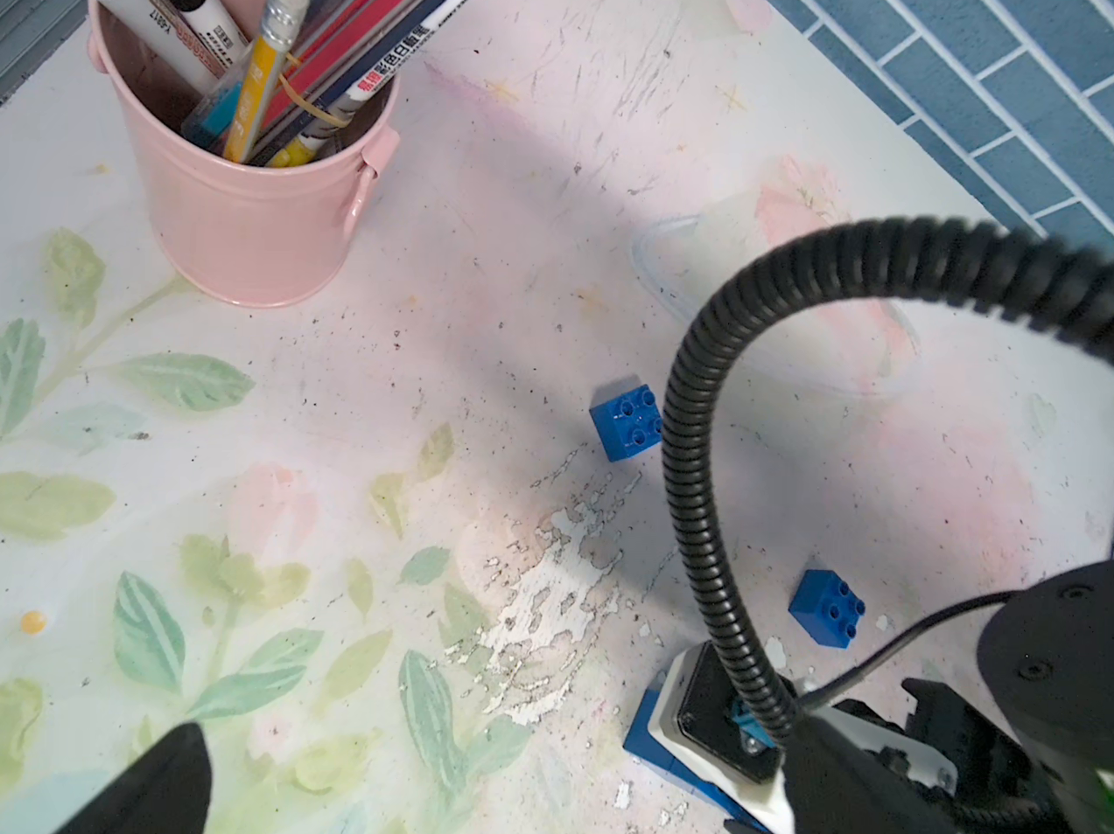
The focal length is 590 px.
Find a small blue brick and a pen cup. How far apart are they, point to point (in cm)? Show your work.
Small blue brick: pixel (828, 607), depth ≈ 35.6 cm
Pen cup: pixel (250, 228), depth ≈ 21.9 cm
Offset across the image ≈ 34.2 cm
Depth offset = 35.6 − 21.9 = 13.7 cm
Distance = √(offset across the image² + depth offset²) = √(34.2² + 13.7²) = 36.8 cm
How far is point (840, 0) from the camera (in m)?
0.482
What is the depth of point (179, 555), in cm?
25.2
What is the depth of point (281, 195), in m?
0.199
